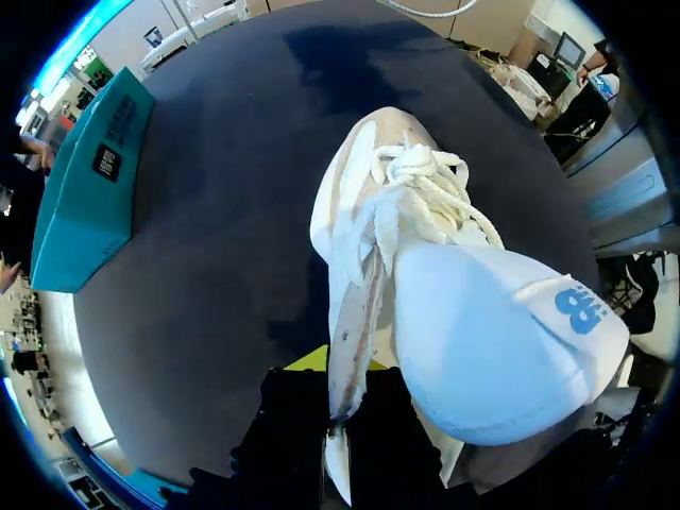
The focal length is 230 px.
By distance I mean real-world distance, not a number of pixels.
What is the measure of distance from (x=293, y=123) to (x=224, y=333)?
0.238m

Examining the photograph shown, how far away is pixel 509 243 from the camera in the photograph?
185 mm

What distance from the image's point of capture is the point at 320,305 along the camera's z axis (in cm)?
18.9

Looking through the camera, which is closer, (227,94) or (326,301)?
(326,301)

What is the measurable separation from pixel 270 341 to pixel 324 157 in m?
0.185

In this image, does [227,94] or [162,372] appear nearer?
[162,372]

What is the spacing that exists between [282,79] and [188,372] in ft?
1.311

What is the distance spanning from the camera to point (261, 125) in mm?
225

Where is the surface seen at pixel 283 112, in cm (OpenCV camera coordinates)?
(-6.8, -18.2, 22.7)

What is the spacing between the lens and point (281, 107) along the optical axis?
0.750 ft

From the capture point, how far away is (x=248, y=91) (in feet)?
0.790

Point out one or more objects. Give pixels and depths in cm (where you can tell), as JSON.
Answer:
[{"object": "shoe", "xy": [425, 266]}, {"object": "table", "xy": [234, 213], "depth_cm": 20.8}]

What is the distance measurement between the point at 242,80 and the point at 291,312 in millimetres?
357

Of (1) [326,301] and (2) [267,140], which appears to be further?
(2) [267,140]

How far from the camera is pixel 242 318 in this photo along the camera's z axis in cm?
19.1

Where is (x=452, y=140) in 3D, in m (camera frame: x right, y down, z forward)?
(0.130, -0.137, 0.207)

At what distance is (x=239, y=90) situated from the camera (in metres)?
0.243

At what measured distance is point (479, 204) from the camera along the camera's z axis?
0.194 meters
